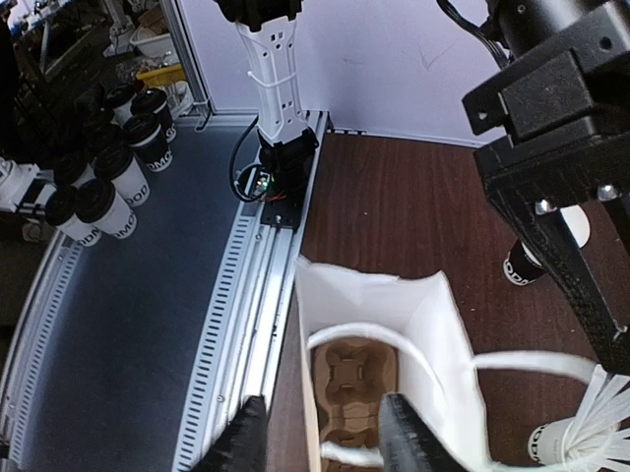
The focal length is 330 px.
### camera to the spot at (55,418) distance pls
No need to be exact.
399 mm.

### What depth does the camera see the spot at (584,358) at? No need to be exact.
413 mm.

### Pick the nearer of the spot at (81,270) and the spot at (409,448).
The spot at (409,448).

